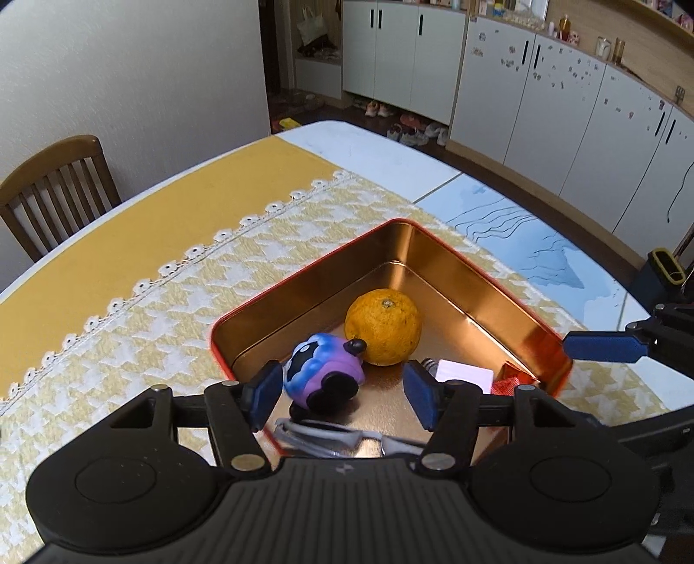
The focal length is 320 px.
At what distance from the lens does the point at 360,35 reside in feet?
5.966

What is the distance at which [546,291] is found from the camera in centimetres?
30.0

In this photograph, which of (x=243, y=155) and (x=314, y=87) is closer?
(x=243, y=155)

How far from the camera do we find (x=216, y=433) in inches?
2.75

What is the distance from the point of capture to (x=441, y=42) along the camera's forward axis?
148.1 centimetres

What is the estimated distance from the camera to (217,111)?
1012 mm

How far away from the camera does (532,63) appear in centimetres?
119.6

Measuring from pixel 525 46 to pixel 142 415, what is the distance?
1.997m

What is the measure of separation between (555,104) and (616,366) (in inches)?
67.16

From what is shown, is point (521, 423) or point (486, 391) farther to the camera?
point (486, 391)

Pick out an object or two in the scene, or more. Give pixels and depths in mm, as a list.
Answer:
- purple-and-blue round toy (319, 369): 185 mm
- yellow-and-white houndstooth cloth (143, 330): 261 mm
- orange (384, 326): 204 mm
- table (389, 146): 477 mm

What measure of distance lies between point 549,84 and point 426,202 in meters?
1.614

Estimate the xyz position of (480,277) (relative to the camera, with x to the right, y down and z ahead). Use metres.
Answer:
(0.104, -0.009, 0.231)

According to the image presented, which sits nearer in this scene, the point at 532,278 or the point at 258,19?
the point at 532,278

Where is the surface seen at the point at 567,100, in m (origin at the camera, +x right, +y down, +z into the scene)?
(1.173, -0.991, 1.186)

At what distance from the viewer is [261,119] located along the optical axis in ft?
3.872

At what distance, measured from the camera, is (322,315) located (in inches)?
10.44

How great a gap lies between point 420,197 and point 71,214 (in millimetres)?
1039
